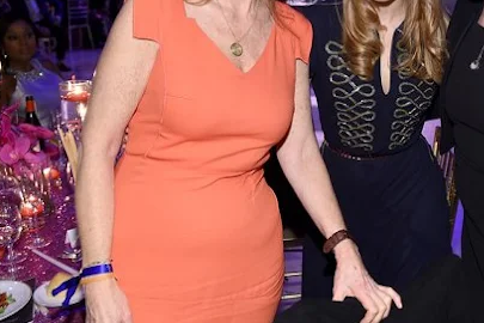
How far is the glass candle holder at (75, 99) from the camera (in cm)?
251.0
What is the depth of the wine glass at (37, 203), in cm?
217.0
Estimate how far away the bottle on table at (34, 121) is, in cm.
289.6
